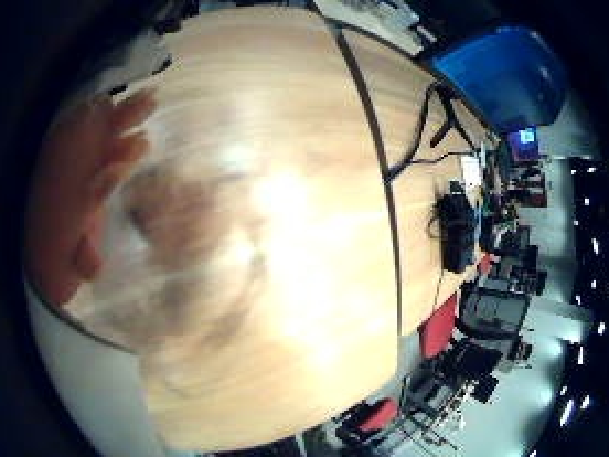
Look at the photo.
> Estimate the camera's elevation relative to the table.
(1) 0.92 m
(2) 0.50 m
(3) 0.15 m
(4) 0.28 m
(3) 0.15 m
